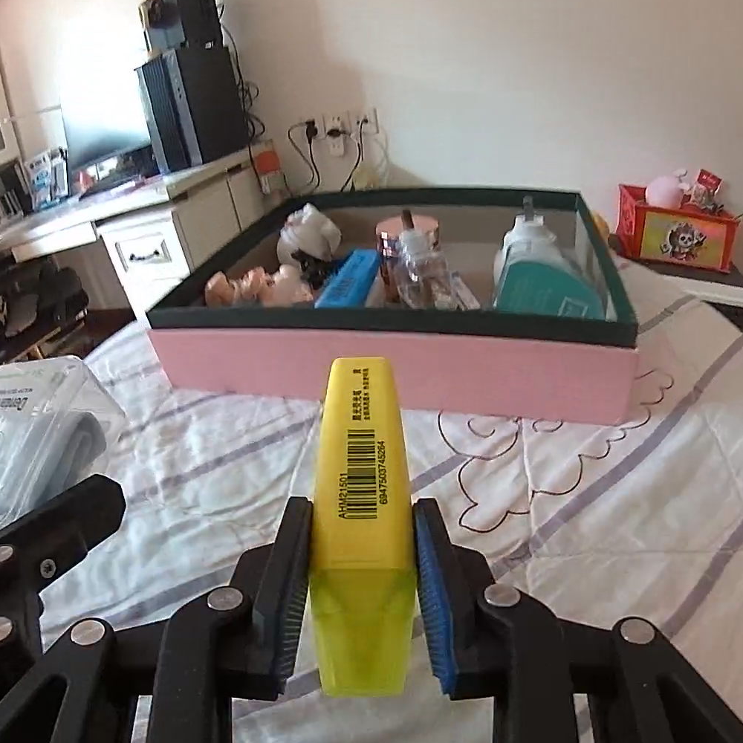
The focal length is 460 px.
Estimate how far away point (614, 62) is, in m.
0.842
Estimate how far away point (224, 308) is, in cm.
23.9
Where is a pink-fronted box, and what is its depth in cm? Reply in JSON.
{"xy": [488, 363], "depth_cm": 20.7}
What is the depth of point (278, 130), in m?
1.278
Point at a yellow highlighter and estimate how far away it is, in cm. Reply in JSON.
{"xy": [360, 544], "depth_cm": 10.1}
